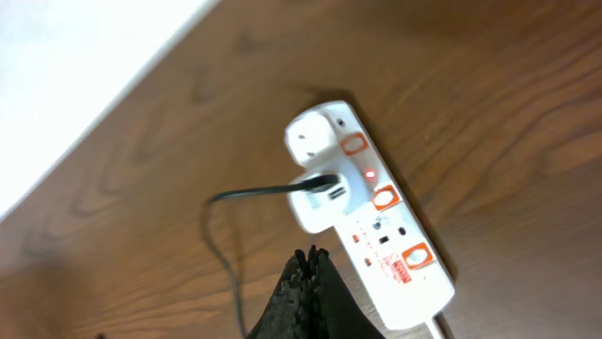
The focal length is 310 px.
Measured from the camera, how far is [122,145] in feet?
1.527

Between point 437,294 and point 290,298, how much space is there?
0.218 meters

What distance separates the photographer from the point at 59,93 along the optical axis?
0.417 meters

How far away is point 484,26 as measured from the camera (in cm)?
24.8

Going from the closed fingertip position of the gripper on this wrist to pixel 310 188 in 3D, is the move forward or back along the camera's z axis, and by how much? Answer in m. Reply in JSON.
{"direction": "forward", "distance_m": 0.149}

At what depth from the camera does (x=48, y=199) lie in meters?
0.568

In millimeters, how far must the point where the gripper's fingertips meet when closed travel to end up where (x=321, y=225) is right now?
160

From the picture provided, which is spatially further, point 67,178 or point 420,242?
point 67,178

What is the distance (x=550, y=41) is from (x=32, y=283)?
865mm

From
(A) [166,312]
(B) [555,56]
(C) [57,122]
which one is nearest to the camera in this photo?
(B) [555,56]

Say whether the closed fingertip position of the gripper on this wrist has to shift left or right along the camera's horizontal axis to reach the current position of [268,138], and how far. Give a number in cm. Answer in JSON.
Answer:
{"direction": "left", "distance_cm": 3.3}

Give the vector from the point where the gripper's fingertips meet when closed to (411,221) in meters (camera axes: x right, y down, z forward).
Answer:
(0.095, 0.010, 0.159)

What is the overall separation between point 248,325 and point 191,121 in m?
0.262

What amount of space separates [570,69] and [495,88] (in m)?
0.047

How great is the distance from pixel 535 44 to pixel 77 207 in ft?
2.147

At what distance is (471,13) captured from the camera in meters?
0.252

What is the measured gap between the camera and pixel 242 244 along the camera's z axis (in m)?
0.360

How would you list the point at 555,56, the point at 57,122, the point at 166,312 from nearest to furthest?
1. the point at 555,56
2. the point at 166,312
3. the point at 57,122

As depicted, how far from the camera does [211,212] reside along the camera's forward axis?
0.382 metres

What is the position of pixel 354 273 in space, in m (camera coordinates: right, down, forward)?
(0.054, 0.102, 0.296)

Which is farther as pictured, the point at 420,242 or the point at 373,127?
the point at 373,127

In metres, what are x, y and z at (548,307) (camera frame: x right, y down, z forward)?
(0.188, 0.105, 0.227)

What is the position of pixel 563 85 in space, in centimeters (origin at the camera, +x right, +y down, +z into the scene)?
(19.7, -6.1, 22.4)

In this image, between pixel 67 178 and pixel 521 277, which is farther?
pixel 67 178

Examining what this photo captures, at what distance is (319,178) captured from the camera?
0.238m

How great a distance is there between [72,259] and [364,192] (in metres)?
0.551

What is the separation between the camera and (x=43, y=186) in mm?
577
